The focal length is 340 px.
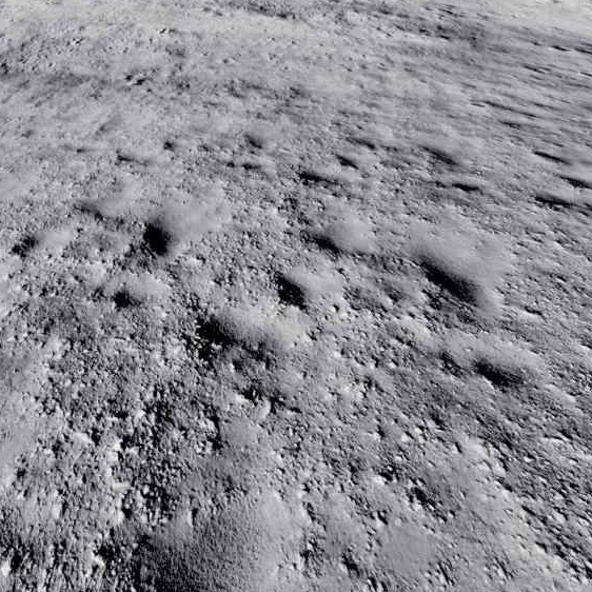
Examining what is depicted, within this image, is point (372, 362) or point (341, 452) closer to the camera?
point (341, 452)

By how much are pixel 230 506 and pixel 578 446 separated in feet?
9.01

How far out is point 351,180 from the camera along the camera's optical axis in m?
6.42

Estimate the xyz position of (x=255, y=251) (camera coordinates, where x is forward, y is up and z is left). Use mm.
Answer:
(4776, 623, 578)

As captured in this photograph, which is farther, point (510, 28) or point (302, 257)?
point (510, 28)

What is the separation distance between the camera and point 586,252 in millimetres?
4617

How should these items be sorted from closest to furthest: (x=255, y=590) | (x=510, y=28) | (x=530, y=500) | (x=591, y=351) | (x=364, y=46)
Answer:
(x=255, y=590)
(x=530, y=500)
(x=591, y=351)
(x=364, y=46)
(x=510, y=28)

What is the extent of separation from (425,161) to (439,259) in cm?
338

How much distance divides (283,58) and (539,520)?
16.4m

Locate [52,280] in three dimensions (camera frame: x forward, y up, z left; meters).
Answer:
(4.37, 0.19, 3.19)

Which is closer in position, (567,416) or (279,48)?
(567,416)

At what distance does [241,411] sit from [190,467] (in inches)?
23.3

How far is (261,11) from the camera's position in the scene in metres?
20.1

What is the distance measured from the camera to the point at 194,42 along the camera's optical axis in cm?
1593

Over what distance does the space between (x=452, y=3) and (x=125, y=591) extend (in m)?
29.3

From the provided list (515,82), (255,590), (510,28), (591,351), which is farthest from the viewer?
(510,28)

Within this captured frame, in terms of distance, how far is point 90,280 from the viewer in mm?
4352

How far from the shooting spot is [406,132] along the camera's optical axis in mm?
8262

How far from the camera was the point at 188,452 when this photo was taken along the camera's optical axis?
8.66ft

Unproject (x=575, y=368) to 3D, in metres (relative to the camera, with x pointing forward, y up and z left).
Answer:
(3.24, -0.70, -2.67)

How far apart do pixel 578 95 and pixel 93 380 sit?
14.3 m

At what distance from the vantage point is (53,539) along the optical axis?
7.16ft

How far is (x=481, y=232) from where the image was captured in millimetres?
5024
